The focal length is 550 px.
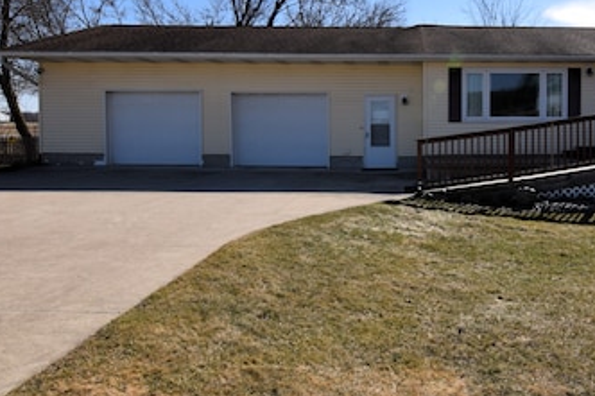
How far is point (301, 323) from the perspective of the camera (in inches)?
170

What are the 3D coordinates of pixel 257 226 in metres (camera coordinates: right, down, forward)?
(-0.46, 0.34, 7.34)

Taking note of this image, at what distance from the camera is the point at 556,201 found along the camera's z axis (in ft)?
29.5

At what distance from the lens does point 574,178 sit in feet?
29.7

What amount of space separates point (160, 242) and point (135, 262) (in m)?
0.81

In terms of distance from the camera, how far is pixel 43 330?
4.36 m

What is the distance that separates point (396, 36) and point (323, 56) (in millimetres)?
2889

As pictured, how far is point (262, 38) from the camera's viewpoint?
590 inches

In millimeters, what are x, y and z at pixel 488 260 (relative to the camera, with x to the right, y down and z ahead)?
(2108, 697, 5877)

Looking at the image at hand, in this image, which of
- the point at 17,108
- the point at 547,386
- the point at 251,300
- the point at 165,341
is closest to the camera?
the point at 547,386

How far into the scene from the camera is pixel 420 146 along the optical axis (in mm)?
9981

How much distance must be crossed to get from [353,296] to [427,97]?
8.84 meters

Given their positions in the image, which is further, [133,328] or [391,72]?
[391,72]

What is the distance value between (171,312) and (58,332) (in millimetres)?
715

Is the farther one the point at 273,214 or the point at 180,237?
the point at 273,214

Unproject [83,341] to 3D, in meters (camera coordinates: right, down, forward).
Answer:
(-1.35, 0.91, 4.12)

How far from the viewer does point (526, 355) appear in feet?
11.9

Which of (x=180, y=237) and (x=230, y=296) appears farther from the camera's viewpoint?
(x=180, y=237)

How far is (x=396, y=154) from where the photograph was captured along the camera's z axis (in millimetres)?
13700

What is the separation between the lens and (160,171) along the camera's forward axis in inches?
564

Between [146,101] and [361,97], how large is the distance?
18.4ft

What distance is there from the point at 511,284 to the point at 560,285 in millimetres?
458

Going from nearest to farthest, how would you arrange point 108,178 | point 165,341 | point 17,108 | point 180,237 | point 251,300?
point 165,341 → point 251,300 → point 180,237 → point 108,178 → point 17,108
